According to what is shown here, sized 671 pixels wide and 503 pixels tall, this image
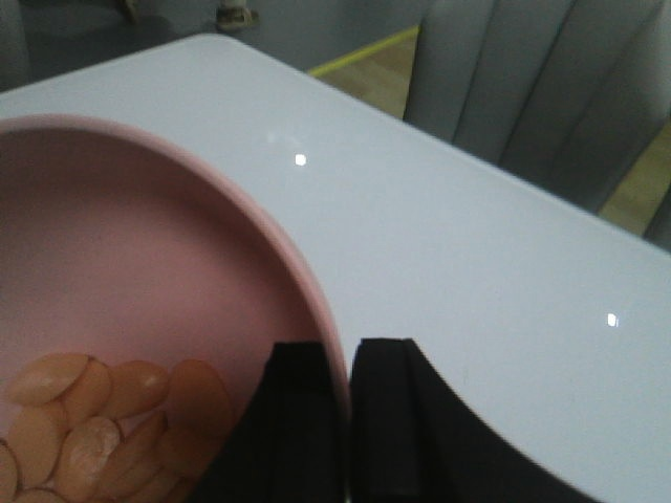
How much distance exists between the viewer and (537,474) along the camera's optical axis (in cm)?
7.1

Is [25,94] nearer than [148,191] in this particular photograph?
No

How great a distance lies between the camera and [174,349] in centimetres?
16.2

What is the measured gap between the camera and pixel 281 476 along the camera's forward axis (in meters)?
0.077

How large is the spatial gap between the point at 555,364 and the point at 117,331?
0.384 m

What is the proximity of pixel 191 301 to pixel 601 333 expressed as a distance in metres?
0.429

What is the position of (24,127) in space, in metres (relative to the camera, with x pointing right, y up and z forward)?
(-0.065, 0.024, 0.110)

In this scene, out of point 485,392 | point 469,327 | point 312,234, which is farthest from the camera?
point 312,234

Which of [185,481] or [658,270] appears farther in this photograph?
[658,270]

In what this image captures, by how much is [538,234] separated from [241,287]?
0.487m

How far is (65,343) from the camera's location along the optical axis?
15.9 cm

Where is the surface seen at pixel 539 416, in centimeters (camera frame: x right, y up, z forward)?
(15.8, -13.6, 39.8)

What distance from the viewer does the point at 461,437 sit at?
80mm

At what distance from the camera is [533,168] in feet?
3.590

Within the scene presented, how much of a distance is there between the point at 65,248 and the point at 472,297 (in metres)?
0.398

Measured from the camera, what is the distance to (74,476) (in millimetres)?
153

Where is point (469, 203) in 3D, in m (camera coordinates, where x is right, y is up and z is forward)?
(0.157, 0.041, 0.593)

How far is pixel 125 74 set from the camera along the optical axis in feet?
2.340

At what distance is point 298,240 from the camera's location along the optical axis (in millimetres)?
512

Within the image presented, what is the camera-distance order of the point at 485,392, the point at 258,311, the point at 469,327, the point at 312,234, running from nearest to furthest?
the point at 258,311 → the point at 485,392 → the point at 469,327 → the point at 312,234

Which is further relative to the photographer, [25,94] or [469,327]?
[25,94]

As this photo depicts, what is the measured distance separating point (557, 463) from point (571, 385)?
0.076 metres

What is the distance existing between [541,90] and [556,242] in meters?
0.600
